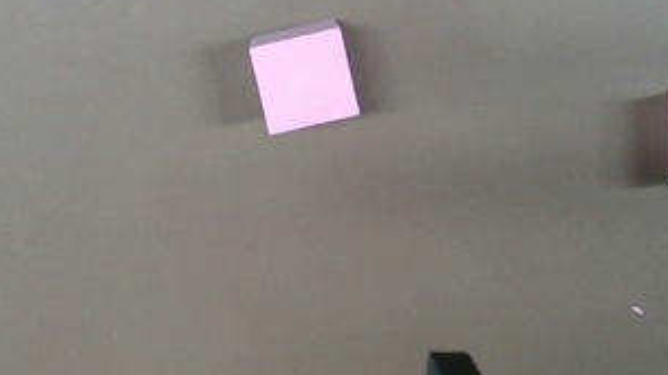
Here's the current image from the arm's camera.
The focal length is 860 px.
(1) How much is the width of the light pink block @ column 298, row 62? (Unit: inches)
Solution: I'd say 2.4 in.
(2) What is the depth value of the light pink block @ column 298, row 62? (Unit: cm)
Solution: Roughly 55.6 cm from the viewpoint.
